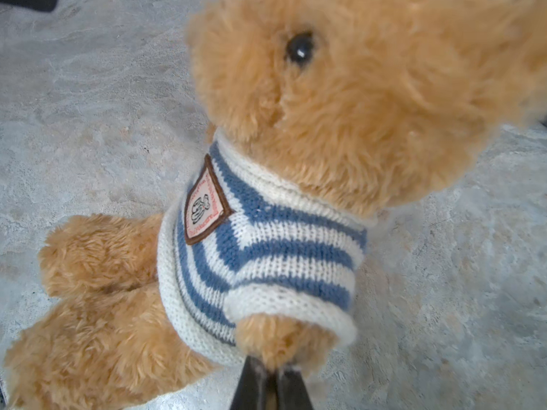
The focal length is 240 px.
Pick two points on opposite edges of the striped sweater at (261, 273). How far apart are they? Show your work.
Actual size ≈ 8.3 cm
Endpoints: (210, 359), (308, 196)
Size in pixels = √((308 − 210)² + (359 − 196)²) = 190 px
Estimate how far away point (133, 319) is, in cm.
13.7
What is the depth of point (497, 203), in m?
0.234
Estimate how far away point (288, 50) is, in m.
0.081
